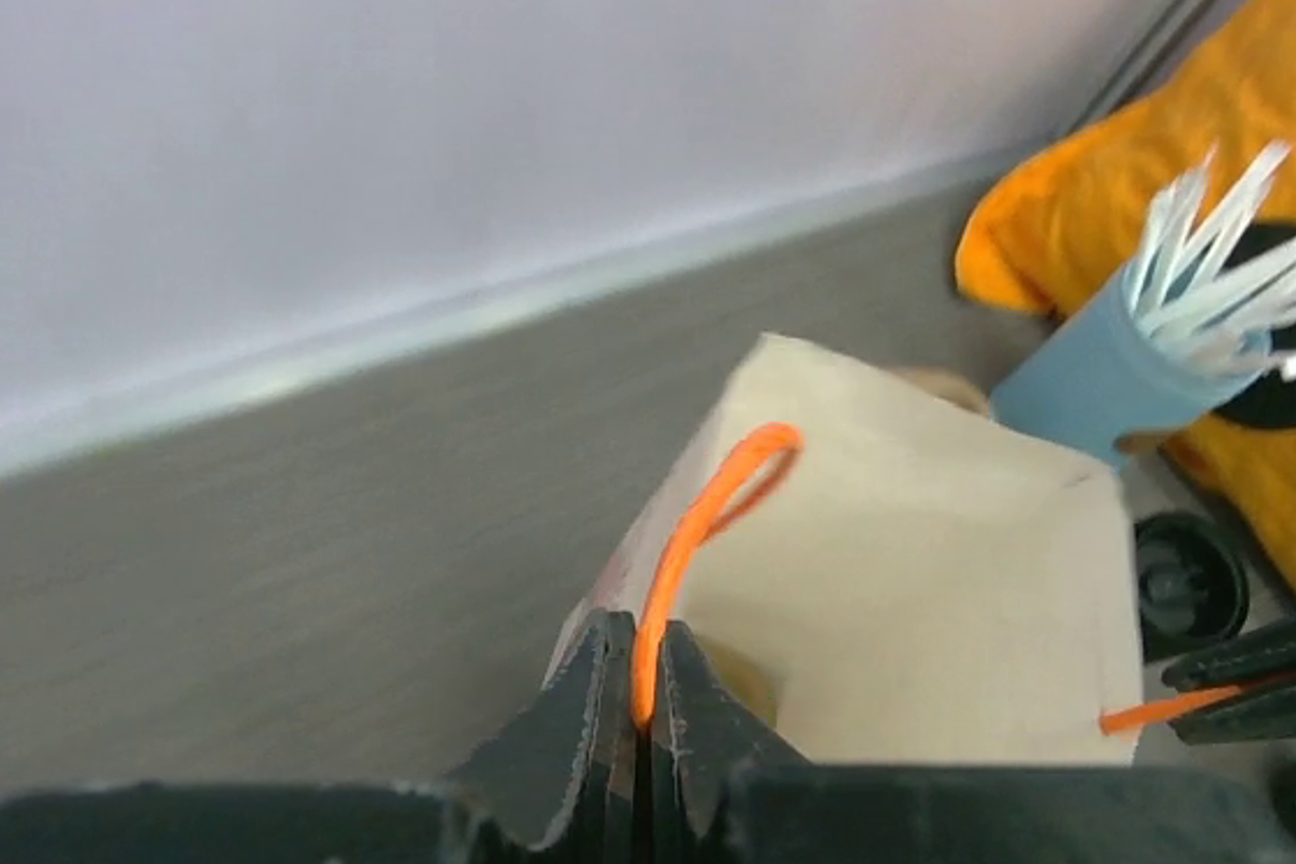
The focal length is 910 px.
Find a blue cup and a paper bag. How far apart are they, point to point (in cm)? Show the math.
Blue cup: at (1097, 385), depth ≈ 59.0 cm
Paper bag: at (930, 584), depth ≈ 29.8 cm
Difference in the image plane ≈ 22.5 cm
Depth difference = 59.0 - 29.8 = 29.2 cm
Distance = √(difference in the image plane² + depth difference²) = √(22.5² + 29.2²) = 36.9 cm
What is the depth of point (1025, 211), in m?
0.756
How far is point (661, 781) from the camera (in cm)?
8.2
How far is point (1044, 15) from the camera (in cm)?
69.7
